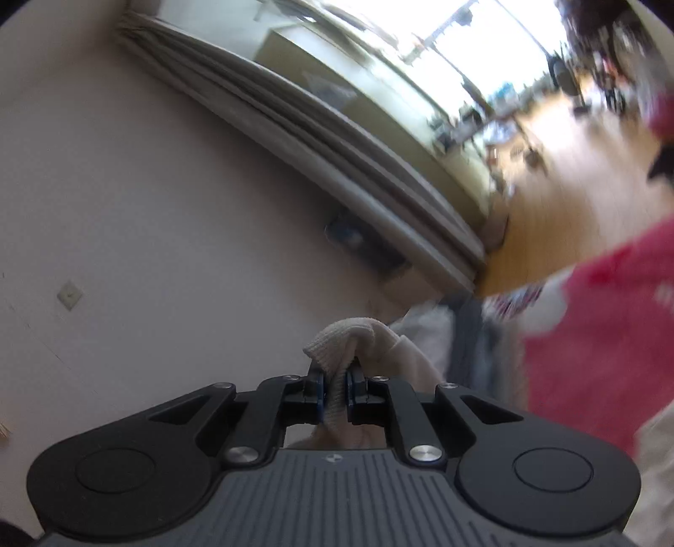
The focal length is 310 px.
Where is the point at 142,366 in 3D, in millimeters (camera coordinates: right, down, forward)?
(-677, 272, 937)

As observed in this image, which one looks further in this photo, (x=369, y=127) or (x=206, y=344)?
(x=369, y=127)

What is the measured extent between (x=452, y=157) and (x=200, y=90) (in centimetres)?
144.1

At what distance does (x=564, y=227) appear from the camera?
1155 millimetres

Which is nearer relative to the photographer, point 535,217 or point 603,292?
point 603,292

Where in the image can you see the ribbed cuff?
(341, 336)

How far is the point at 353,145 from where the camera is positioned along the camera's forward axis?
1308 mm

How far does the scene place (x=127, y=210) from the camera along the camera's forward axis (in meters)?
1.051

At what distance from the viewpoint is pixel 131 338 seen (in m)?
0.945

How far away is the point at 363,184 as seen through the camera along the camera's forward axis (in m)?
1.337

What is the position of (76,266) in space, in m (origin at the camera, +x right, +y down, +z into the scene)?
(-0.972, -0.084, 0.893)

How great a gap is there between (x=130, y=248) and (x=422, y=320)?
43.69 inches

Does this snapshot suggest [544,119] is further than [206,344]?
Yes

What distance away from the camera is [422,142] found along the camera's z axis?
1.567 metres

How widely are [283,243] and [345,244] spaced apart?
0.273 m

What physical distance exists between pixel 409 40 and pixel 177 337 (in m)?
2.745

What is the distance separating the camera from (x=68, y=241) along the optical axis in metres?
0.889

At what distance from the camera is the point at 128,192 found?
3.505 feet
